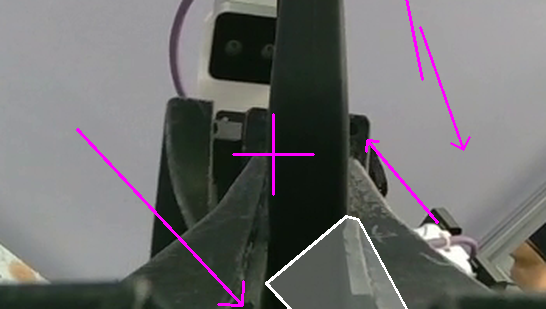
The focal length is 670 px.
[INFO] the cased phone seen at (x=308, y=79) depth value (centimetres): 10.1
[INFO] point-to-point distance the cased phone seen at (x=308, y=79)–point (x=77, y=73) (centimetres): 76.8
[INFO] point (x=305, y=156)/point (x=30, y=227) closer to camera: point (x=305, y=156)
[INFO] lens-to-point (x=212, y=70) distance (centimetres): 34.6
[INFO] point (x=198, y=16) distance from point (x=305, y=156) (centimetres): 74.2
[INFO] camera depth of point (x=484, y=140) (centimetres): 90.0
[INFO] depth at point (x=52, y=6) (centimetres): 79.4
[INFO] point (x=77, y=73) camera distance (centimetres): 82.5
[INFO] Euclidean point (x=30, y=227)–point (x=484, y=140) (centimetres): 60.7
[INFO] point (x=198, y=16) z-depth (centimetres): 81.4
